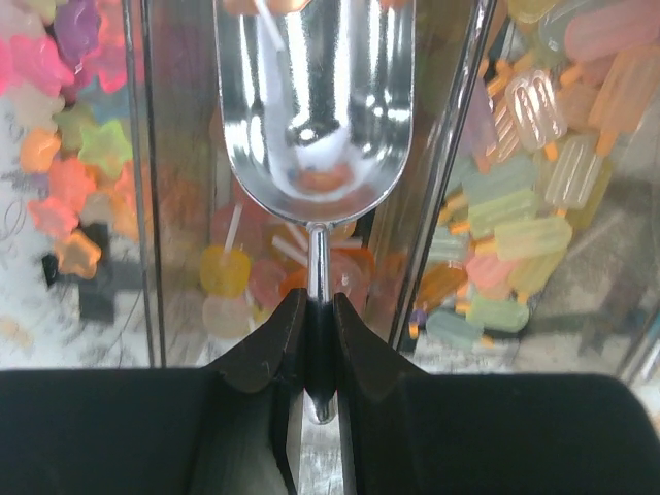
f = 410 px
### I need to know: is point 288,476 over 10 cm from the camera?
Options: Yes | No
No

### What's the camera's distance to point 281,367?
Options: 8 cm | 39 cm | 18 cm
8 cm

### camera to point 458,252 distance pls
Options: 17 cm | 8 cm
17 cm

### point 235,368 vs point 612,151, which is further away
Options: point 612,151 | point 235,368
point 612,151

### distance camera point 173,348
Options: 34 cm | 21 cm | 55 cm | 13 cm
21 cm

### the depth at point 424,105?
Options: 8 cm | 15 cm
15 cm

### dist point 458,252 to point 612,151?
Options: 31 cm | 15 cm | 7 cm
7 cm

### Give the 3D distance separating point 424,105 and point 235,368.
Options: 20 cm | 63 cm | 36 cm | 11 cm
11 cm

